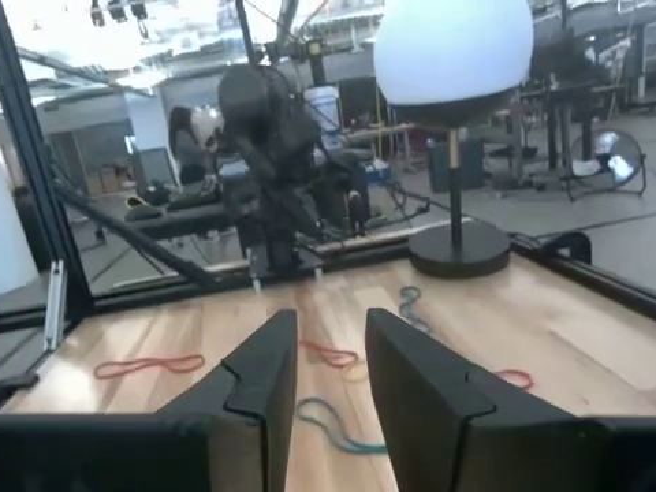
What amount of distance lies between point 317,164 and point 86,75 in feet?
14.168

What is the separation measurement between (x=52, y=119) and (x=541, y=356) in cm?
469.1

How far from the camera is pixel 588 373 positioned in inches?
16.15

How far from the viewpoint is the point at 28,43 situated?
380.6 cm

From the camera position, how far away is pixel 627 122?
4599 millimetres

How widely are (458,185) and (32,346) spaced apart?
2.282 feet

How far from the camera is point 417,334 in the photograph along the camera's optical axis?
91mm

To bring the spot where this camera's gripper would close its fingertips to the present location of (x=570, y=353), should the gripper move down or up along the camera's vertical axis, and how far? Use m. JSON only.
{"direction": "down", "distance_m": 0.084}

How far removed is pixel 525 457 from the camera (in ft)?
0.159

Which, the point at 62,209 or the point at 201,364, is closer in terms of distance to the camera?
the point at 201,364

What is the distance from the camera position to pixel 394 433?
87 millimetres

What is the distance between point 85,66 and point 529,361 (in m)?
4.667

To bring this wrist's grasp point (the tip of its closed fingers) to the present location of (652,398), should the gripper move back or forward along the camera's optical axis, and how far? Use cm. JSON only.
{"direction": "forward", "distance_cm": 26.2}

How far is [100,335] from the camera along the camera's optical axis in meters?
0.647

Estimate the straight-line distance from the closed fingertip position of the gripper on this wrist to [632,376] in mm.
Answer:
400

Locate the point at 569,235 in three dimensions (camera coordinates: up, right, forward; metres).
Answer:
(0.015, 0.346, 0.671)

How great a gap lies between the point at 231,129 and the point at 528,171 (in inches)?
168.07

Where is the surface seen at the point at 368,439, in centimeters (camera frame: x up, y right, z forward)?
(-15.8, 3.2, 36.5)

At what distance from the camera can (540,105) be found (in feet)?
14.035

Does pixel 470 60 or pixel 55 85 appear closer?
pixel 470 60

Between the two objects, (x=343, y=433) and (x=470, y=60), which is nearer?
(x=343, y=433)

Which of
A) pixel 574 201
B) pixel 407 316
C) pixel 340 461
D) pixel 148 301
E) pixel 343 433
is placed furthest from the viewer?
pixel 574 201

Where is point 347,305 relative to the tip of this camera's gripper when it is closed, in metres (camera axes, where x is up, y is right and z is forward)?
(-0.064, 0.025, 0.516)

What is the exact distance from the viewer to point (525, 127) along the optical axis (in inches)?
176.09

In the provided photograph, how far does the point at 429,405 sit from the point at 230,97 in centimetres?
50.7

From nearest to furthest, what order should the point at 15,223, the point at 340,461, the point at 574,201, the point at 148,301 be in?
the point at 340,461 → the point at 148,301 → the point at 15,223 → the point at 574,201

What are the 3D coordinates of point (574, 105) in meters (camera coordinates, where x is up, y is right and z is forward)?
(1.279, 2.240, 4.249)
